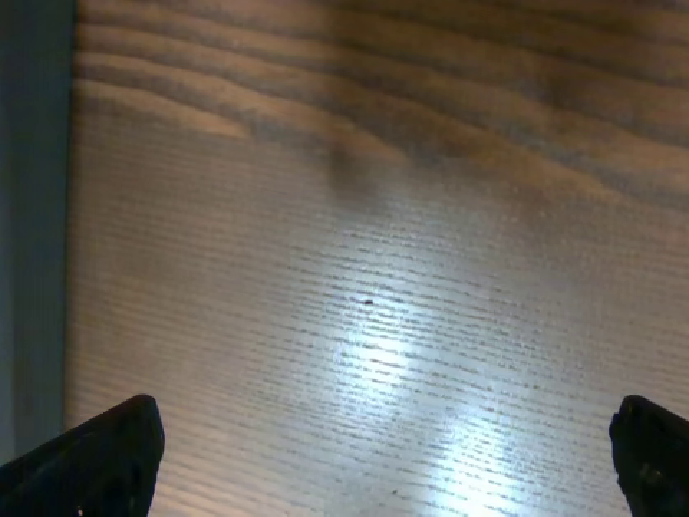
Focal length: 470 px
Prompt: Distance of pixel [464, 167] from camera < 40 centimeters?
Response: Yes.

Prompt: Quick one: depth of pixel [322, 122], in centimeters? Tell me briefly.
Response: The camera sees pixel [322, 122] at a depth of 16.9 centimeters.

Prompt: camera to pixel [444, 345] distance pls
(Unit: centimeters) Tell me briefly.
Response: From the viewpoint of this photo, pixel [444, 345] is 17.7 centimeters away.

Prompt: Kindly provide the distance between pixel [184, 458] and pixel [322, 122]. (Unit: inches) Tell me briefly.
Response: The actual distance between pixel [184, 458] and pixel [322, 122] is close to 6.4 inches.

